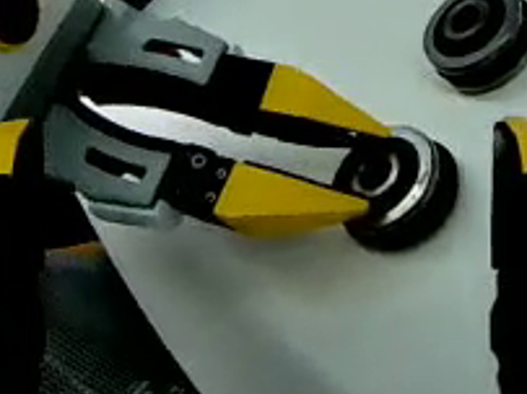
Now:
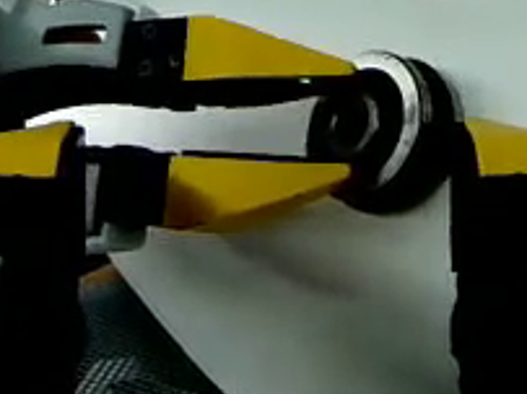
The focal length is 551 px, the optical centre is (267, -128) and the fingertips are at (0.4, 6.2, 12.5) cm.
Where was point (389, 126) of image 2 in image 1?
[404, 182]
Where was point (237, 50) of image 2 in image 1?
[306, 98]
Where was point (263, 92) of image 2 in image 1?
[313, 134]
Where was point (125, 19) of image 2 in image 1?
[221, 50]
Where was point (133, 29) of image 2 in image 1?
[225, 60]
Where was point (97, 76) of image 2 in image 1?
[182, 87]
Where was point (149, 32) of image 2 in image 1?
[236, 65]
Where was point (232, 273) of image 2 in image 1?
[232, 276]
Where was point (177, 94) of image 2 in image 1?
[244, 119]
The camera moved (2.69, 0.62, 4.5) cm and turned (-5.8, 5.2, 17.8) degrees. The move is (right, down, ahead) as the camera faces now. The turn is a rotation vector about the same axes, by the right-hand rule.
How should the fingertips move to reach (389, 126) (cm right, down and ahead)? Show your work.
Same point in image 1: (404, 182)
Lens distortion: too large to triangulate
Depth ≈ 11.9 cm
Right of the camera ≈ 2.9 cm
Down from the camera ≈ 6.0 cm
Offset = (right, down, depth) - fingertips = (2.9, 6.0, 11.9) - (0.4, 6.2, 12.5) = (2.5, -0.2, -0.6) cm
Between the fingers? maybe
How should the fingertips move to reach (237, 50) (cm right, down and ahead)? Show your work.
Same point in image 1: (306, 98)
Lens distortion: too large to triangulate
Depth ≈ 14.1 cm
Right of the camera = (x - centre x) * depth / focal length = (237 - 267) * 14.1 / 551 = -0.8 cm
Down from the camera = (y - centre y) * depth / focal length = (50 - (-128)) * 14.1 / 551 = 4.6 cm
Offset = (right, down, depth) - fingertips = (-0.8, 4.6, 14.1) - (0.4, 6.2, 12.5) = (-1.2, -1.6, 1.6) cm
Between the fingers? no
